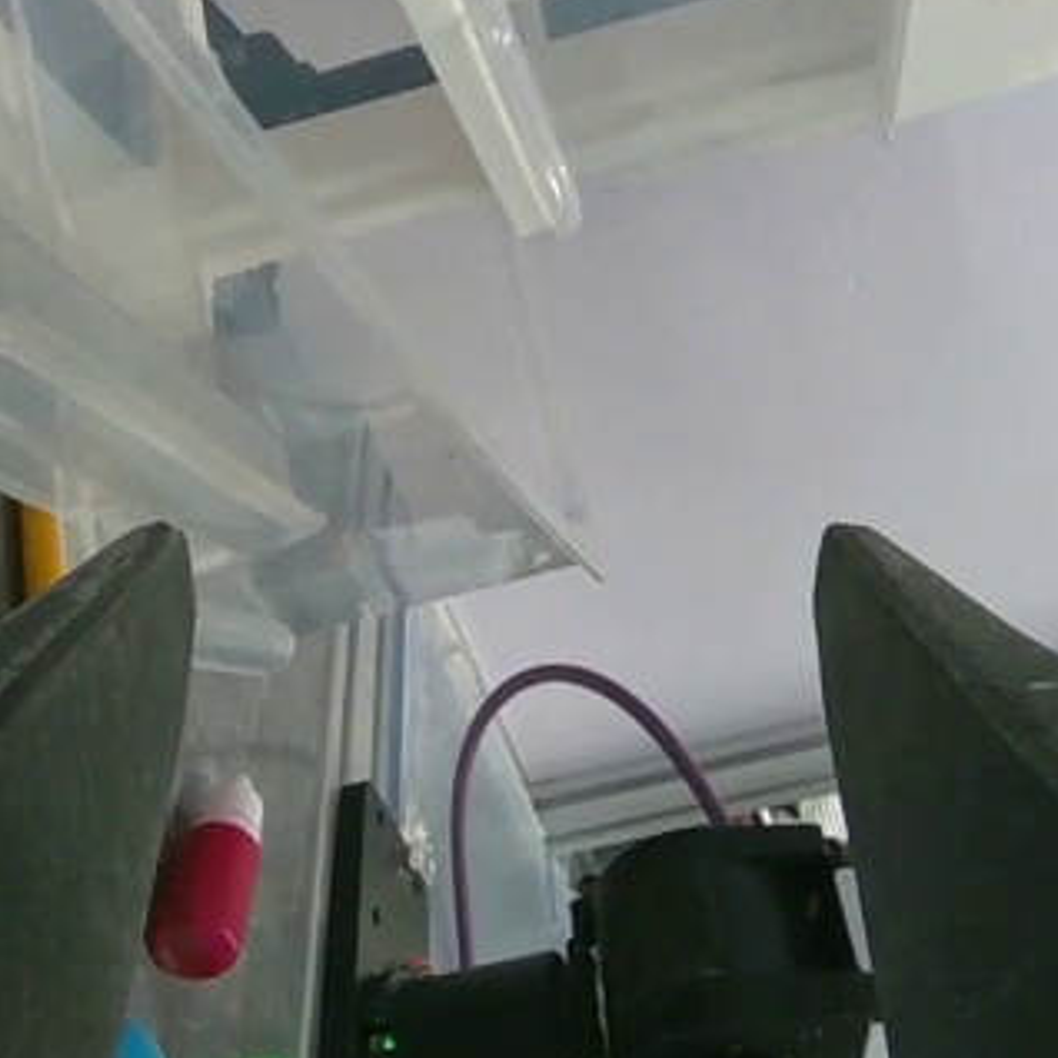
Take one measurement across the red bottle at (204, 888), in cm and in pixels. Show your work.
Real size ≈ 5.2 cm
Edges: (185, 975), (230, 777)
Apparent size = sqrt((230 - 185)^2 + (975 - 777)^2) = 203 px
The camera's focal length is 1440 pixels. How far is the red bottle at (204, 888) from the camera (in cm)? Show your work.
Distance from the camera = focal length * real size / apparent size = 1440 * 5.2 / 203 = 36.9 cm
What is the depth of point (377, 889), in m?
0.479
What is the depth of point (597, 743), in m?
0.808
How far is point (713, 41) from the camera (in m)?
0.221
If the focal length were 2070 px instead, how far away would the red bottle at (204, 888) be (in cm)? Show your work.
Distance from the camera = focal length * real size / apparent size = 2070 * 5.2 / 203 = 53.0 cm
